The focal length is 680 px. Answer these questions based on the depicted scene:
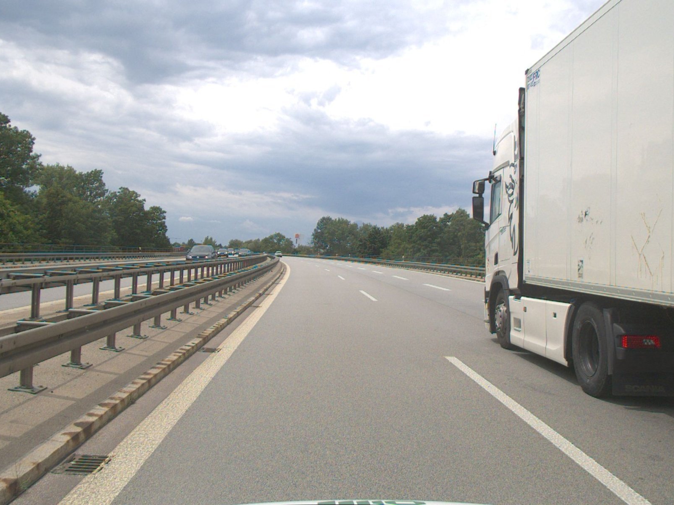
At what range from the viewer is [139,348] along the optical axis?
30.8 feet

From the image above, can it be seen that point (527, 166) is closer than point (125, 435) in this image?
No

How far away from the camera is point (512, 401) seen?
710 cm

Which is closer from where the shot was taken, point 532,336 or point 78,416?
point 78,416

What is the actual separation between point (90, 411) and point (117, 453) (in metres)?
0.93

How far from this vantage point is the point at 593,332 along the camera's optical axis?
24.8 feet

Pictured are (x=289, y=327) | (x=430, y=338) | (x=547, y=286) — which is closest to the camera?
(x=547, y=286)

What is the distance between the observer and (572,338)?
324 inches

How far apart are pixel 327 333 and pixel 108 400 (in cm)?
675

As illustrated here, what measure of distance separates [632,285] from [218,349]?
650 centimetres

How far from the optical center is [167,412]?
6.57m

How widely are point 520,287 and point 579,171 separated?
307cm

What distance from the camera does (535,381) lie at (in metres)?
8.21

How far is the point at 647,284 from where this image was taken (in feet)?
20.5

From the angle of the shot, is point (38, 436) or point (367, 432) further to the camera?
point (367, 432)

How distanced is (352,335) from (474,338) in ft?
7.26

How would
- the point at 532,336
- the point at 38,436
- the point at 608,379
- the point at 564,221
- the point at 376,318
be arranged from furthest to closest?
the point at 376,318, the point at 532,336, the point at 564,221, the point at 608,379, the point at 38,436

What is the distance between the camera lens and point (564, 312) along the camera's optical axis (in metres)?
8.42

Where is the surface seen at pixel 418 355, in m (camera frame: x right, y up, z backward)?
(1.24, -1.49, -10.31)

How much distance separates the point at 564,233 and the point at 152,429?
5297 mm

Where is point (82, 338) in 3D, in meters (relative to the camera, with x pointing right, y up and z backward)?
(-2.50, -0.81, -6.67)

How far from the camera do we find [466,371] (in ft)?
28.9

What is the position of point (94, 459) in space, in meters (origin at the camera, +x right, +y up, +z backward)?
(-1.80, -1.46, -5.05)
